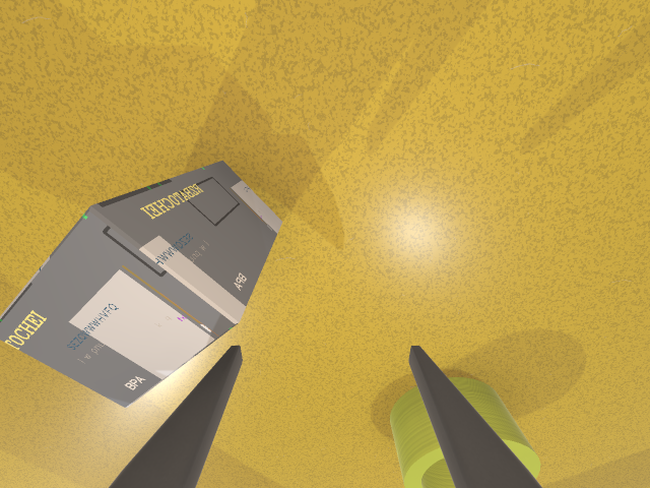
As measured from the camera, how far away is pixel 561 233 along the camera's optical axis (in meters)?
0.167

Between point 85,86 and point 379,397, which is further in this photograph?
point 379,397

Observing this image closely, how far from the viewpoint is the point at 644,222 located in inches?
6.45

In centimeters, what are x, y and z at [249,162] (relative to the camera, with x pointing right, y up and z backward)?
(-4.3, 4.7, -14.8)

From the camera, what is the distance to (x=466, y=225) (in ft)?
0.540

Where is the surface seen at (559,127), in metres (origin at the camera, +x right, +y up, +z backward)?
(0.128, 0.063, -0.141)

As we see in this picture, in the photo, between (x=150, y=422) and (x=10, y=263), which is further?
(x=150, y=422)

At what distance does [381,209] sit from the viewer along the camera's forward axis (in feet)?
0.525

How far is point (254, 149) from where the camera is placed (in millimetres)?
145

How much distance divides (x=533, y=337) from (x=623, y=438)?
19.2cm

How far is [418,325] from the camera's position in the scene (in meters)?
0.199

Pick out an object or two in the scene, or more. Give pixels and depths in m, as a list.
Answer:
- box [145,283]: 0.072 m

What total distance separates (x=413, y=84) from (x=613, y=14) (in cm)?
9.4

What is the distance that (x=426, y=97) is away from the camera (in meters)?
0.135

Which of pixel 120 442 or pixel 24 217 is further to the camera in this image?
pixel 120 442

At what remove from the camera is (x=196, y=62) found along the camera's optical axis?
12.8 cm

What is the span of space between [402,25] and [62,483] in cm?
53.2

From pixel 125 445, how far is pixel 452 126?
403 millimetres
